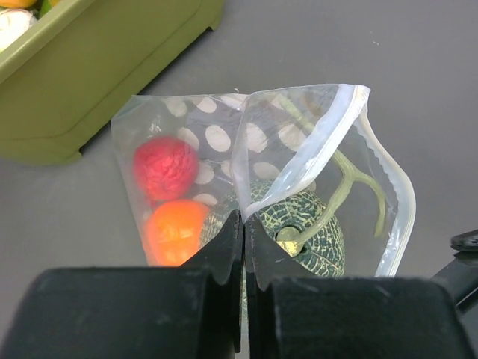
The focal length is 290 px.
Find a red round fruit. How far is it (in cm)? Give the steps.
Pixel: (164, 166)
Opposite edges: (159, 137), (173, 200)
Apparent size = √((173 − 159)² + (200 − 137)²) = 65 px
True size ≈ 6.7 cm
Distance = focal length × true size ÷ apparent size = 290 × 6.7 ÷ 65 = 29.9 cm
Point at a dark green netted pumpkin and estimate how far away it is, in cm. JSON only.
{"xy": [309, 228], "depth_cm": 20.3}
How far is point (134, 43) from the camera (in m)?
0.293
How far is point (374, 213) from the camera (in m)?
0.314
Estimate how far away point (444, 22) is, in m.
0.354
